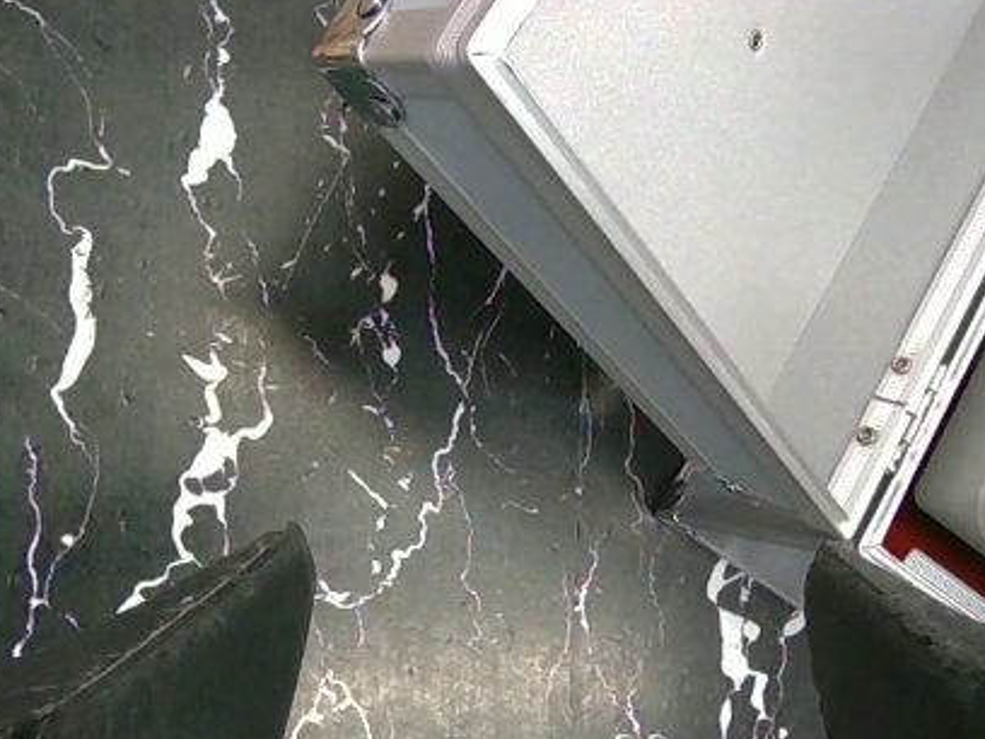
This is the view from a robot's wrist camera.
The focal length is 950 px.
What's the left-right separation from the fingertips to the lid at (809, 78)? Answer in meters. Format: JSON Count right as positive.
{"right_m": 0.061}
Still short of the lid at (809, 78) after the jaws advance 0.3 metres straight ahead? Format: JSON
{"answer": false}
